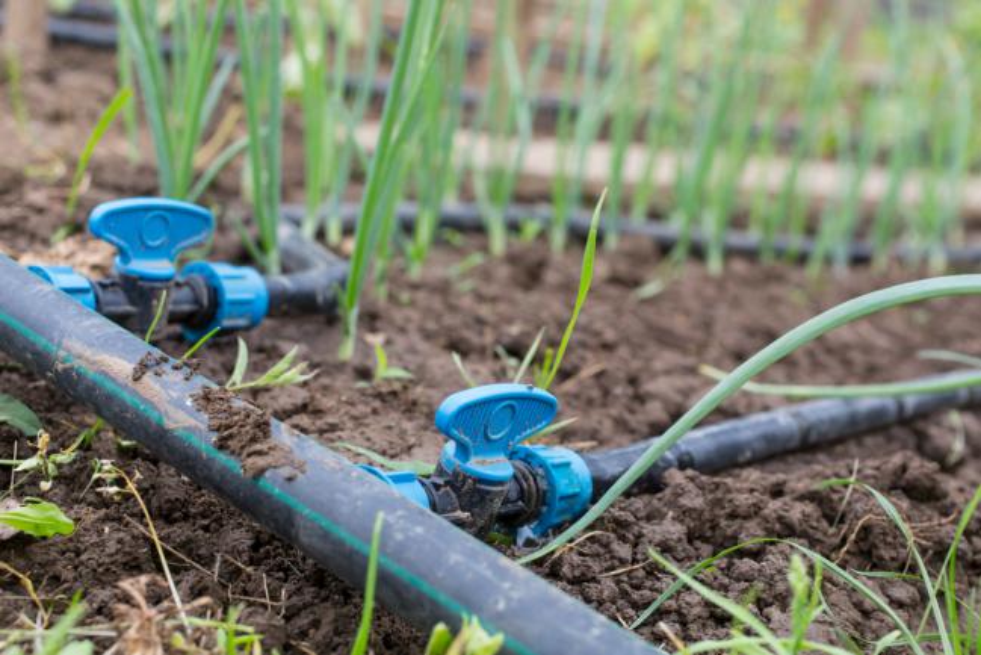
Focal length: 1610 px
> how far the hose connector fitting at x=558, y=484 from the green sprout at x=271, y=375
Best guess: 4.3 in.
